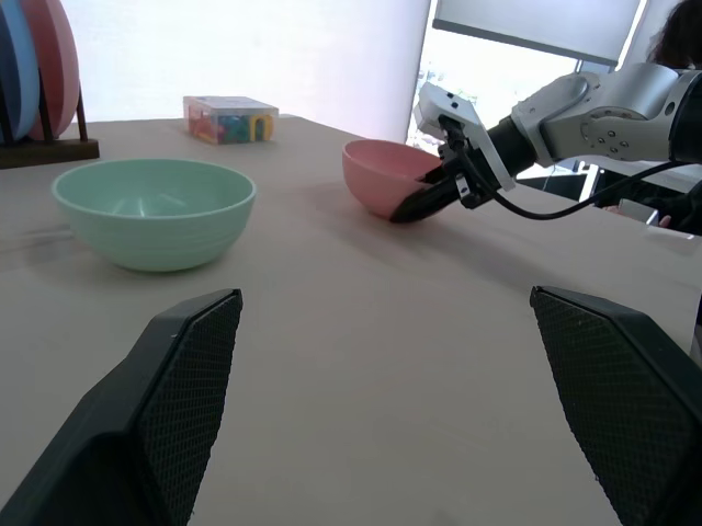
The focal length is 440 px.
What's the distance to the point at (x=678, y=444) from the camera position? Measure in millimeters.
60
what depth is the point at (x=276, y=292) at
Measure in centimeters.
29.0
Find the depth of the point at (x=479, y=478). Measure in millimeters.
178
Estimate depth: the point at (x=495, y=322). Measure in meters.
0.289
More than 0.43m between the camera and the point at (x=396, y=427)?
No.
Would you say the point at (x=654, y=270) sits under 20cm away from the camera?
No.
